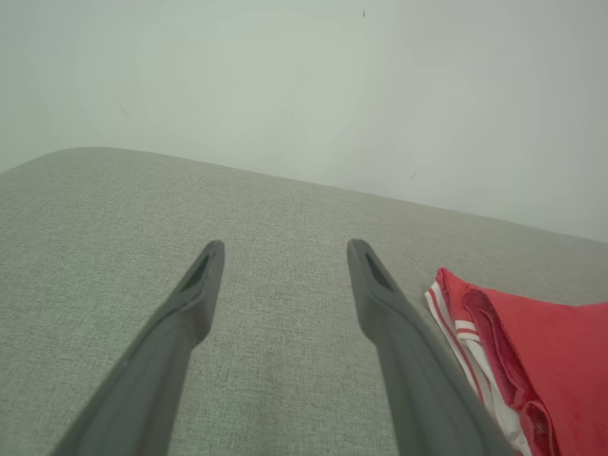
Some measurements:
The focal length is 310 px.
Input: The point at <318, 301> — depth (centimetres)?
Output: 24.4 centimeters
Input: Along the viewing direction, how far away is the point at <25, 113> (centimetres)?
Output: 53.5 centimeters
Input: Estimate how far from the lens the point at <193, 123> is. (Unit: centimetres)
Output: 57.1 centimeters
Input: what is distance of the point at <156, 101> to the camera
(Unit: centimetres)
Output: 54.8 centimeters
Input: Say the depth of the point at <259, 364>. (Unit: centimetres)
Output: 19.2 centimeters
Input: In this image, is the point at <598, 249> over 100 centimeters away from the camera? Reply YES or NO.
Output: NO
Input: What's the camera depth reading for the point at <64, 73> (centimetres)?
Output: 51.1 centimeters
